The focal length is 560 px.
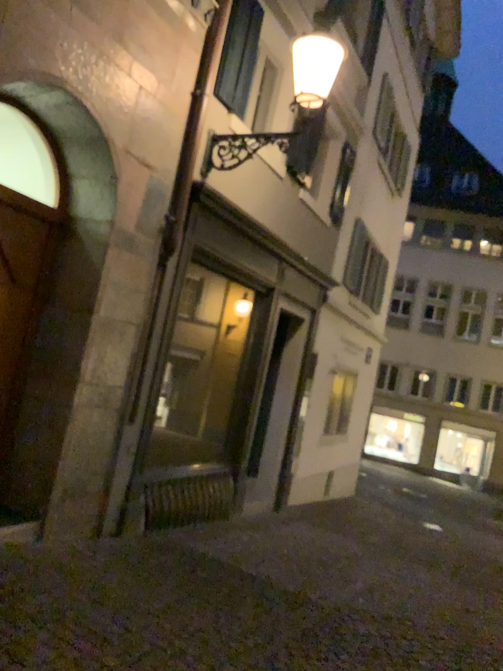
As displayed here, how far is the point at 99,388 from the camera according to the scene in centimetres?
444

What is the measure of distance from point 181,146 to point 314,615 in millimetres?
3881

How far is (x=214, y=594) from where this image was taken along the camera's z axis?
3951 mm

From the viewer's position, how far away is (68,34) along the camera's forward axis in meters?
3.67

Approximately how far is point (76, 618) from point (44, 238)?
2.68 meters

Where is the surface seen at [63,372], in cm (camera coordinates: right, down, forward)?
(-143, 33, 428)

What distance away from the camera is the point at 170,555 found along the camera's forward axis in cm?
455

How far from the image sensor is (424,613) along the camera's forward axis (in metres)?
4.64

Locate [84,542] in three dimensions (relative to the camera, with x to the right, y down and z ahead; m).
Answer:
(-1.25, 1.61, 4.23)

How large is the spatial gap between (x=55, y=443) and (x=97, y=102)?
2492 millimetres

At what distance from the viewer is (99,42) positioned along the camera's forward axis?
3895 mm

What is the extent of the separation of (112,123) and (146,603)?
3301 mm

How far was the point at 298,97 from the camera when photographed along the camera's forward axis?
484cm

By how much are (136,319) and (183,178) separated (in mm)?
1304

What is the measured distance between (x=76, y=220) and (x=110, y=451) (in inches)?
74.2

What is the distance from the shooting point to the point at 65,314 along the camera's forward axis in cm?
435

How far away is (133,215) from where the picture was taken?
4.53 meters

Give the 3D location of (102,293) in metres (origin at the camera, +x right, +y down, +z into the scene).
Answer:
(-1.14, -0.27, 4.32)
